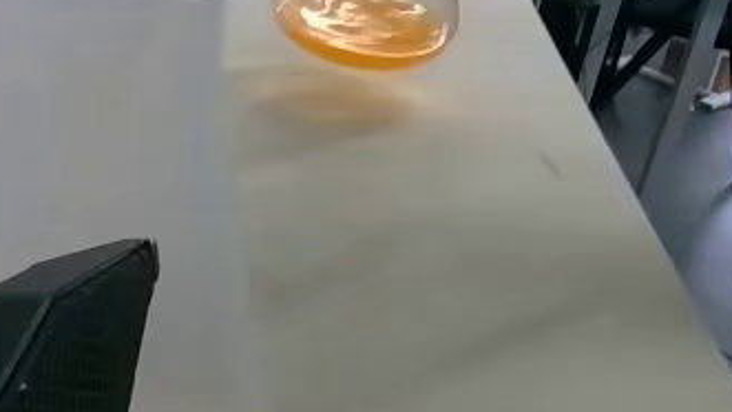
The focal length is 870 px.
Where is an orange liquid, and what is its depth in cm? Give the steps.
Pixel: (354, 29)
Edges: (278, 20), (445, 40)
Span in the image = √((445 − 278)² + (40 − 20)²) = 168 px
Real span ≈ 8.5 cm
Distance = focal length × real span ÷ span in the image = 870 × 8.5 ÷ 168 = 44.0 cm
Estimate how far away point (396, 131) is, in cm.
42.2
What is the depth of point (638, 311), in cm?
31.4
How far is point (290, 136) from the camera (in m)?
0.394
